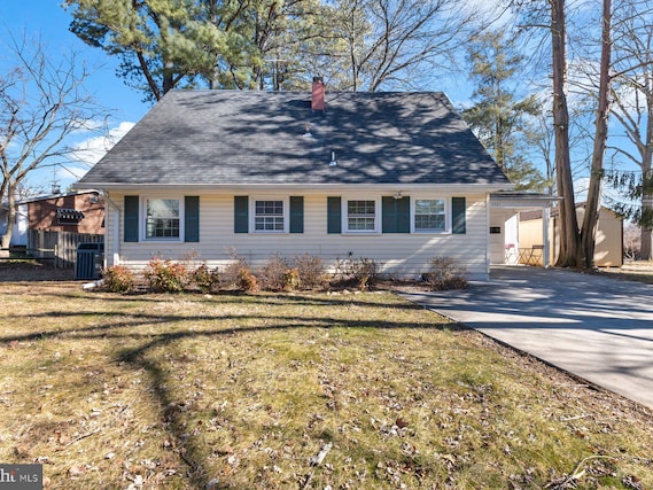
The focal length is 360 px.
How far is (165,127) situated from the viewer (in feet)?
39.8

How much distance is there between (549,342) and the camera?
487cm

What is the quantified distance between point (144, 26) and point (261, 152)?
9953 mm

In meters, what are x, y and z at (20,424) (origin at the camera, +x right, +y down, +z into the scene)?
(-2.35, 1.37, 2.80)

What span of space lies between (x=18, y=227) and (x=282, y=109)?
82.9 ft

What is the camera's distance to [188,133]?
38.8 feet

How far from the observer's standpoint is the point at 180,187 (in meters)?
9.70

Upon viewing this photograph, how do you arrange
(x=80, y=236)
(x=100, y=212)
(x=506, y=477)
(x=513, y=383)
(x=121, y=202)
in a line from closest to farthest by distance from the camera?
(x=506, y=477) < (x=513, y=383) < (x=121, y=202) < (x=80, y=236) < (x=100, y=212)

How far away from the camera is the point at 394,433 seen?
2649mm

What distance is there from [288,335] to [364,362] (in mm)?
1396

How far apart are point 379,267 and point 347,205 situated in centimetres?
202

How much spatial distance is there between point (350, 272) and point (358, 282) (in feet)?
1.52

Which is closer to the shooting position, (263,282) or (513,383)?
(513,383)

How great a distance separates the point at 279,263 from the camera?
9413 millimetres

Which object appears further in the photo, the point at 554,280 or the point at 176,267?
the point at 554,280

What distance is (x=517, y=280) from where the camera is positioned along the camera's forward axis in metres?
10.9

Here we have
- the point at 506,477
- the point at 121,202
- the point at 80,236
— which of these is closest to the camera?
the point at 506,477

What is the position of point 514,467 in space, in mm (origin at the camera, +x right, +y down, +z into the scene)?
(1190, 1407, 2276)

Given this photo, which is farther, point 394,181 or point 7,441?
point 394,181

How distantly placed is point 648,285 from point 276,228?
1086cm

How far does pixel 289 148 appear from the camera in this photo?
1142 centimetres

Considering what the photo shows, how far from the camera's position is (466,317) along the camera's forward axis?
6301 millimetres

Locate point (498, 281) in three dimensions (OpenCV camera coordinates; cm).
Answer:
(508, 108, 1063)
